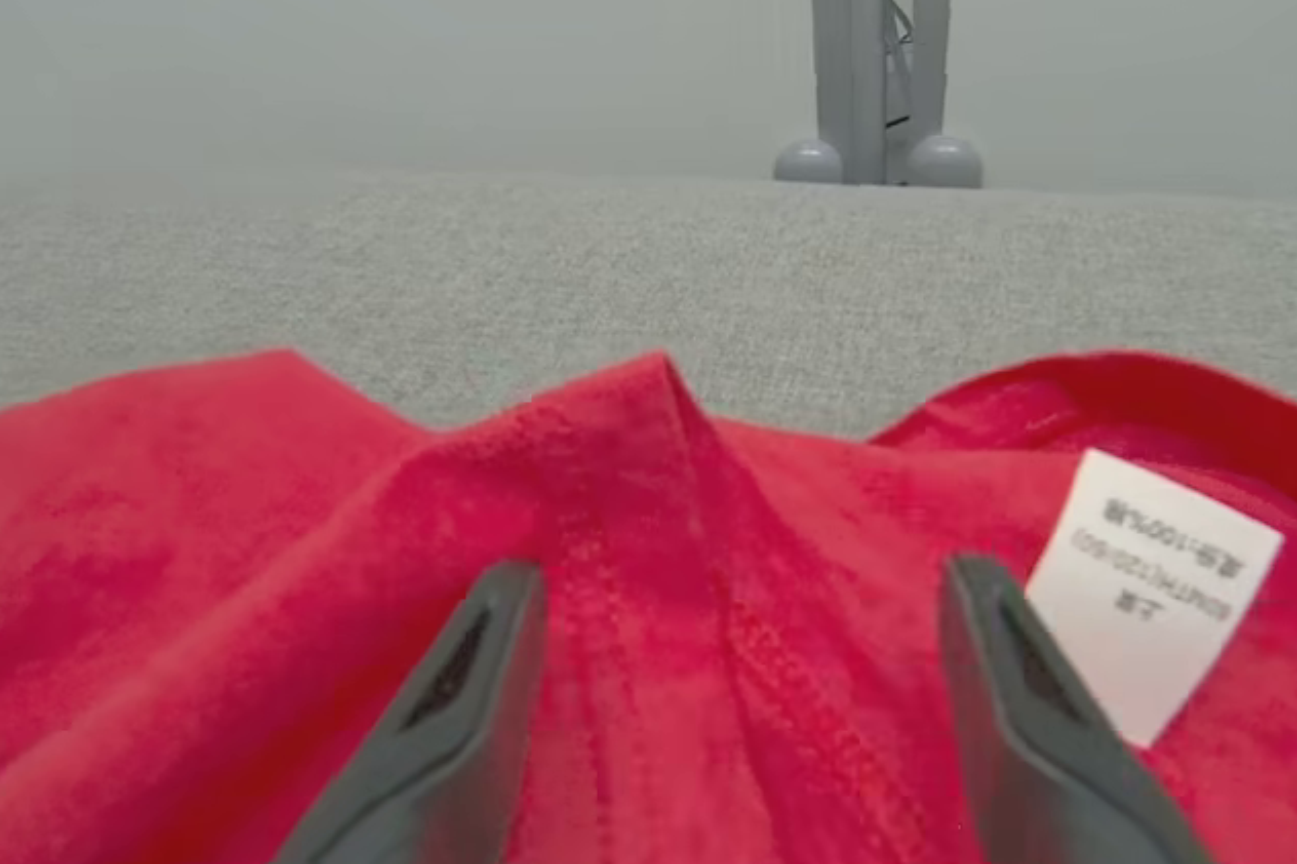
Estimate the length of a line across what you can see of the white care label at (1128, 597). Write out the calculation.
Actual size ≈ 2.5 cm
Edges: (1043, 555), (1226, 647)
Size in the image = √((1226 − 1043)² + (647 − 555)²) = 205 px
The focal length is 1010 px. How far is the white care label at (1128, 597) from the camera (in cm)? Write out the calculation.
Distance from the camera = focal length × actual size / size in the image = 1010 × 2.5 / 205 = 12.3 cm
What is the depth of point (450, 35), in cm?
55.5
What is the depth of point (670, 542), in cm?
12.0
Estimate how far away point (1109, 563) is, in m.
0.122
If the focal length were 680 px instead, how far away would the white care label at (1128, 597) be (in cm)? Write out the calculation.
Distance from the camera = focal length × actual size / size in the image = 680 × 2.5 / 205 = 8.3 cm
